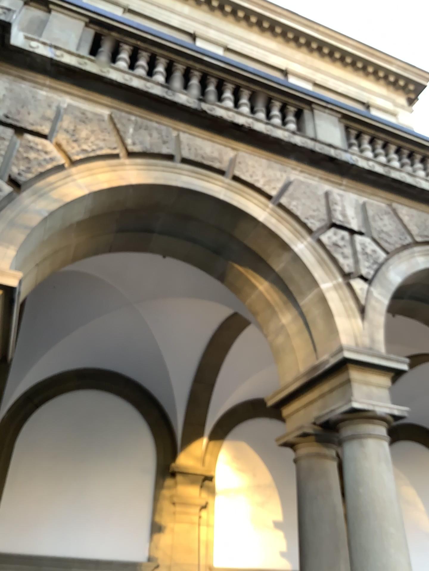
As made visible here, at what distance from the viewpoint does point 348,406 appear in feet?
11.9

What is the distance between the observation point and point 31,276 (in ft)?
11.7

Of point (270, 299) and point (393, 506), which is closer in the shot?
point (393, 506)

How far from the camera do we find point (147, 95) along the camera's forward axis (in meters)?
4.36

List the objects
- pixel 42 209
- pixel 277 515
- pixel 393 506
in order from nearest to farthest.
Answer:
pixel 393 506 < pixel 42 209 < pixel 277 515

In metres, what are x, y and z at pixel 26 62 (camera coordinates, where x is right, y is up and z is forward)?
(-1.58, 1.84, 4.07)

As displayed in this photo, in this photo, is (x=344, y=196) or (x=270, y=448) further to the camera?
(x=344, y=196)

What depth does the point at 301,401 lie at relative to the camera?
14.0ft

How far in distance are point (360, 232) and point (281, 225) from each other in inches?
33.6

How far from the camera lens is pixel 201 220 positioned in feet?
14.9

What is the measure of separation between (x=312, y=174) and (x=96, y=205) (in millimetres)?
2253

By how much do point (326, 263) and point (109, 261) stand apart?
2123 millimetres

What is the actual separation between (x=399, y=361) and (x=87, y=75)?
3574mm

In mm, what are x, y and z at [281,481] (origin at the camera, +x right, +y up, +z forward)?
(583, -1737, 4129)

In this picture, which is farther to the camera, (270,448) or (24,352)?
(270,448)

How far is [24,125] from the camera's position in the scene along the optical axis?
12.3ft

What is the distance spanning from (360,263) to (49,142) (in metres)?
2.86

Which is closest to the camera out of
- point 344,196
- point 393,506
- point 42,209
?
point 393,506

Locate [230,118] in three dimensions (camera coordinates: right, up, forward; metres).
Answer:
(0.16, 1.55, 4.60)

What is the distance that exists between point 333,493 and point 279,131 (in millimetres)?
3325

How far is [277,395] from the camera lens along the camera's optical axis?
181 inches

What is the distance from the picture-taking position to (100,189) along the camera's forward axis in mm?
3781

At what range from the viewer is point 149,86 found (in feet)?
14.3
